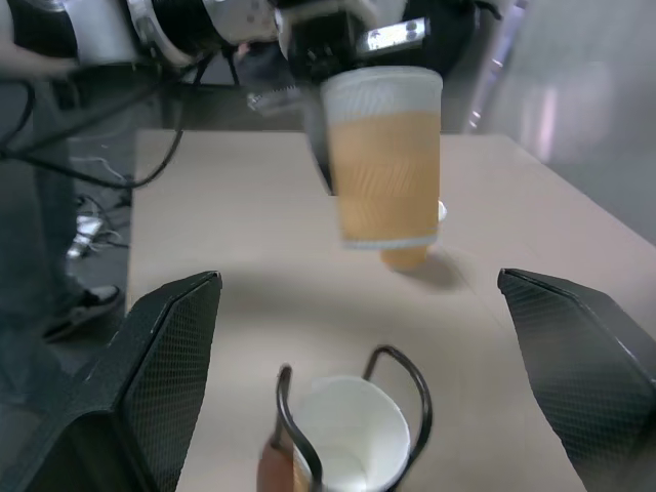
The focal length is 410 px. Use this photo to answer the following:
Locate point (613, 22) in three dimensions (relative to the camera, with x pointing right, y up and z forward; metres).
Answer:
(0.605, 0.467, 0.839)

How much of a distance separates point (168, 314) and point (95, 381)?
1.6 cm

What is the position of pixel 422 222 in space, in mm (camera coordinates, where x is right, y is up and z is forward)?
(51, 12, 208)

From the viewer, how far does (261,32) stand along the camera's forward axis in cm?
26.2

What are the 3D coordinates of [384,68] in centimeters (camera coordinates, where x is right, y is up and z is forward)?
(2.9, 8.2, 18.6)

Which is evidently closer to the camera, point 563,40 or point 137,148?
point 137,148

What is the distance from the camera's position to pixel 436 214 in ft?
0.70

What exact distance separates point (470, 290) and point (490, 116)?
83.0cm

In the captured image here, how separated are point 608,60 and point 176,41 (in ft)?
3.10

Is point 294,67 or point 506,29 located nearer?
point 294,67

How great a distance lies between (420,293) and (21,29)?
426 millimetres

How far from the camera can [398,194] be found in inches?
7.95

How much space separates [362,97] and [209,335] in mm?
139

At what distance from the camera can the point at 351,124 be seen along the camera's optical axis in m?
0.20

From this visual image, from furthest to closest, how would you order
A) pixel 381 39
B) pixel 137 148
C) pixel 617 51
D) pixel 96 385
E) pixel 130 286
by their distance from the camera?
1. pixel 617 51
2. pixel 137 148
3. pixel 130 286
4. pixel 381 39
5. pixel 96 385

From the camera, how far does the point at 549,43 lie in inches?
37.78

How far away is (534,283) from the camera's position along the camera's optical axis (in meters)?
0.09

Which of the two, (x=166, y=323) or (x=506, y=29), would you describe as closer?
(x=166, y=323)

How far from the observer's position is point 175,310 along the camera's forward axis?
0.07 m

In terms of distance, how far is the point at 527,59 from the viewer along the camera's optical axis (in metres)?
1.02

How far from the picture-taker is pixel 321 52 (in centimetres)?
21.7

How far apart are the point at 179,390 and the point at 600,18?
1.12 m

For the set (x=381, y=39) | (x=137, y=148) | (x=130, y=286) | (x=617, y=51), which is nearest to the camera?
(x=381, y=39)
